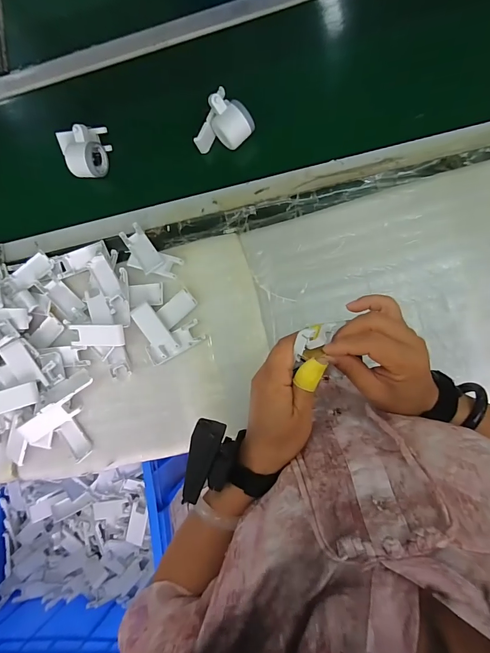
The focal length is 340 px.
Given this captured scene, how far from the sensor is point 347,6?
0.650 metres

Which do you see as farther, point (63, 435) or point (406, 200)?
point (63, 435)

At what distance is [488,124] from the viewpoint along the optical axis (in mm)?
550

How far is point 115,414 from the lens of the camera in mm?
610

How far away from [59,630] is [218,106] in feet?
3.645

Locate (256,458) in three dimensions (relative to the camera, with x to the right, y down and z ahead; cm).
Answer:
(1.1, 12.0, 30.9)

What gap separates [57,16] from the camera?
0.732 meters

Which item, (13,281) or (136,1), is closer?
(13,281)

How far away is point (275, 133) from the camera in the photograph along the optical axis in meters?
0.766

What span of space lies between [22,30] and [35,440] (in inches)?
32.88

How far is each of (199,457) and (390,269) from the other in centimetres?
42.3

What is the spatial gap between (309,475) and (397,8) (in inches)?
31.44

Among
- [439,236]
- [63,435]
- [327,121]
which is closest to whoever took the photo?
[439,236]

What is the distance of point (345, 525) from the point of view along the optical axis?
0.781 feet

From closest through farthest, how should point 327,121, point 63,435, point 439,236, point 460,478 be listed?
point 460,478 → point 439,236 → point 63,435 → point 327,121

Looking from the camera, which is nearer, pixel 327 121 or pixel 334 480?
pixel 334 480

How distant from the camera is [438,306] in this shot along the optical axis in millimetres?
533

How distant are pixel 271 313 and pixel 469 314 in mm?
307

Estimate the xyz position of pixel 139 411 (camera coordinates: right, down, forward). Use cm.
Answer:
(-18.5, 15.0, 60.5)

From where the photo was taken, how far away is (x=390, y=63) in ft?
2.099

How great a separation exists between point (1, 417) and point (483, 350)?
2.636 feet

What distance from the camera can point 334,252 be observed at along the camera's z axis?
576mm

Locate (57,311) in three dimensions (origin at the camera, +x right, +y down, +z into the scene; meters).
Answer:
(-0.346, -0.028, 0.640)
